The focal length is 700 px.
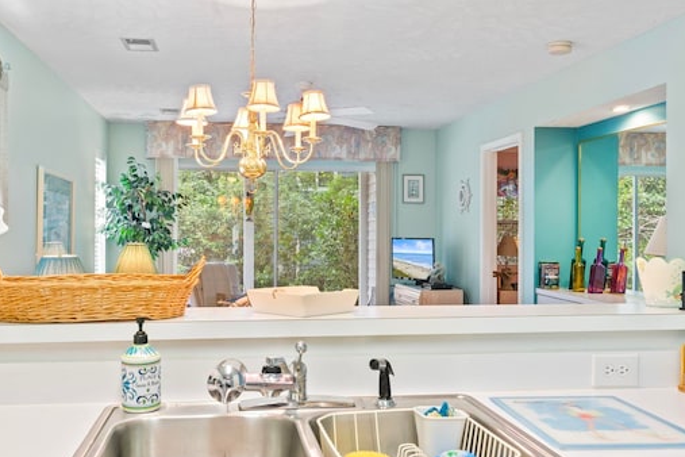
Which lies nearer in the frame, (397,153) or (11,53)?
(11,53)

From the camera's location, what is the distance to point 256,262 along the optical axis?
788cm

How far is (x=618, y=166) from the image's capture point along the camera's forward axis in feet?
16.6

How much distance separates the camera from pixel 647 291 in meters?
2.10

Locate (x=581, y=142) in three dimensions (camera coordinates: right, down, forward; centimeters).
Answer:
(182, -65, 542)

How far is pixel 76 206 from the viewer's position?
579 cm

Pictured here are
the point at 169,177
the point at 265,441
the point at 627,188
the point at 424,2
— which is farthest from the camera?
the point at 169,177

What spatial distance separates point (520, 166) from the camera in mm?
5617

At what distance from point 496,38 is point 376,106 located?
234 centimetres

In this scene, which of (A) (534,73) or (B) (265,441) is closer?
(B) (265,441)

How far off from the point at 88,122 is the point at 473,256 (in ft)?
12.4

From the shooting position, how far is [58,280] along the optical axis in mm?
1763

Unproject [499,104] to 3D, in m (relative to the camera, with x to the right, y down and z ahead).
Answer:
(1.35, -1.07, 6.12)

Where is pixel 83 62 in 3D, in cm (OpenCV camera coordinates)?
(-176, -113, 473)

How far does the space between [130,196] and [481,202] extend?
3.29 m

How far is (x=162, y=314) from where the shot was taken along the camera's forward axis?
171 centimetres

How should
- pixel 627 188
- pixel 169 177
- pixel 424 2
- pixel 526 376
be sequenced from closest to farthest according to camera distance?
pixel 526 376 → pixel 424 2 → pixel 627 188 → pixel 169 177

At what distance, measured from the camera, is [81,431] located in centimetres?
146

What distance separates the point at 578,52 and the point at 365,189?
3.98 m

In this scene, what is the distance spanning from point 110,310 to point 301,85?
4006 mm

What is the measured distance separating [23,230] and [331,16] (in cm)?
230

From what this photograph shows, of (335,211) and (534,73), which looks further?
(335,211)

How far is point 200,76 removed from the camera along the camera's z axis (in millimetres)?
5137
